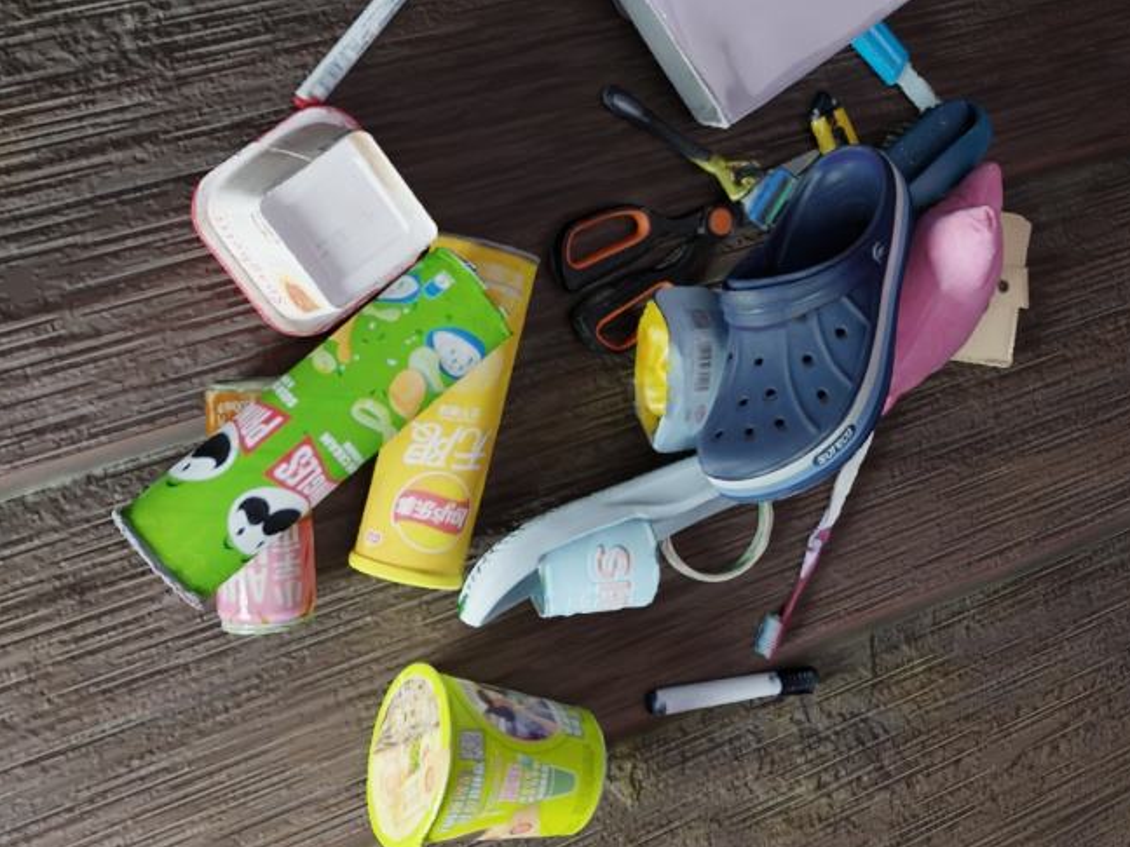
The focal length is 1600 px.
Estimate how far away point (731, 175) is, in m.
1.065
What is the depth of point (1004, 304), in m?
1.180
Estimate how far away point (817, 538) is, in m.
1.137
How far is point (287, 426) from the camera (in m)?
0.865
